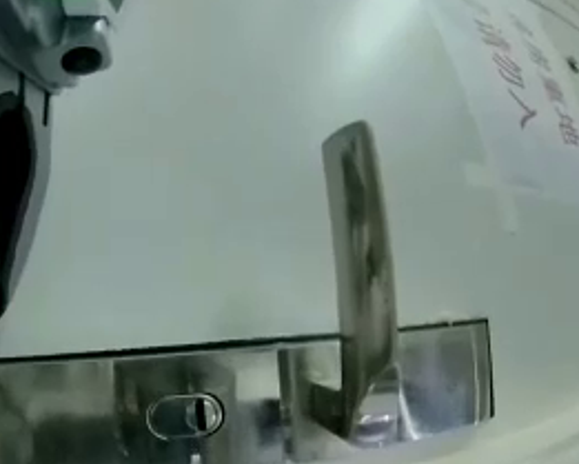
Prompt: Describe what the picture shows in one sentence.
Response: A shiny metal lever handle and a lock are mounted on a metal plate against a pale surface, with part of a gripper at the left and a paper with reddish writing at the upper right.

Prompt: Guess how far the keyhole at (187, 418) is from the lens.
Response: around 14.4 centimeters

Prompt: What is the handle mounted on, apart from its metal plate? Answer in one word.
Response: Door

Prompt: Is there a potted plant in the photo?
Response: No, there is no potted plant in view.

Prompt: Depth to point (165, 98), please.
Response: around 20.3 centimeters

